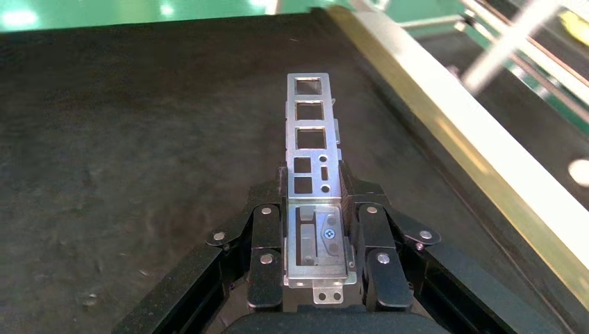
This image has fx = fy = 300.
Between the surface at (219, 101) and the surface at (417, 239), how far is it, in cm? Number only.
22.5
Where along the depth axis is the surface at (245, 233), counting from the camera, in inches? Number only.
4.5
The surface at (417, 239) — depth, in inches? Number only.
4.1
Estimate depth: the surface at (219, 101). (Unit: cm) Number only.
27.9
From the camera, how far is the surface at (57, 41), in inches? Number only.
10.4
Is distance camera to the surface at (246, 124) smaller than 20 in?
yes
